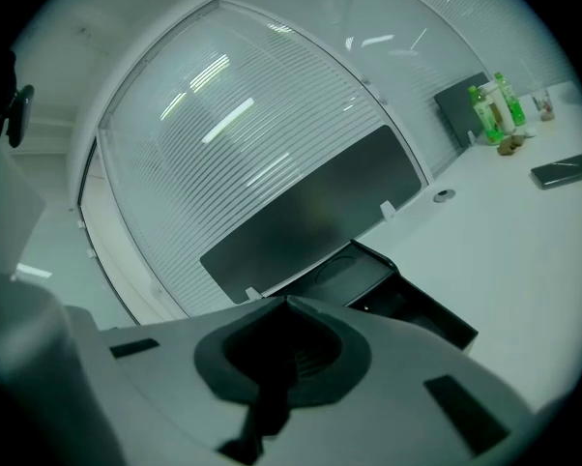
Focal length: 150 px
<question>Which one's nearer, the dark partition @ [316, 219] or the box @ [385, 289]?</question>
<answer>box</answer>
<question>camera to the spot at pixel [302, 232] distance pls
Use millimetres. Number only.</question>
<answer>442</answer>
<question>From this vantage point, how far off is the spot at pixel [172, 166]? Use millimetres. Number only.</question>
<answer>455</answer>
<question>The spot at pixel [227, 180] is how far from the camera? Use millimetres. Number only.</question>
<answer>456</answer>
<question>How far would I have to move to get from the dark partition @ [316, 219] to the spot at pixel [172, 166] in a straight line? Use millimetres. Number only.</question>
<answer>600</answer>
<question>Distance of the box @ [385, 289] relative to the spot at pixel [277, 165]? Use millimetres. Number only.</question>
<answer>425</answer>
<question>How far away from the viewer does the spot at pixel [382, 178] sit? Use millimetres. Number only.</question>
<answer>384</answer>
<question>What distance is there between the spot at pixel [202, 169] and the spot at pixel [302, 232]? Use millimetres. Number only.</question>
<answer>422</answer>
